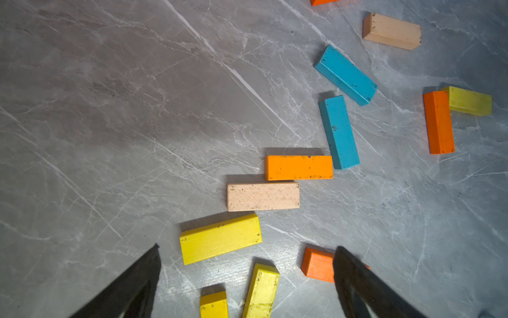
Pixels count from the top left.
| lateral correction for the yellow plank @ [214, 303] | Left |
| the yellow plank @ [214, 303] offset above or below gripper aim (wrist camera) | 132 millimeters down |
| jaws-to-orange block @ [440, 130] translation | 287 millimeters right, then 0 millimeters up, then 191 millimeters forward |
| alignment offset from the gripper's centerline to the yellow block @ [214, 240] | 37 millimeters left, then 76 millimeters down |
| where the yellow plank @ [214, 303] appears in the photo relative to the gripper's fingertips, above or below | Below |
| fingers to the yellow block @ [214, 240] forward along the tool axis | 73 millimeters |
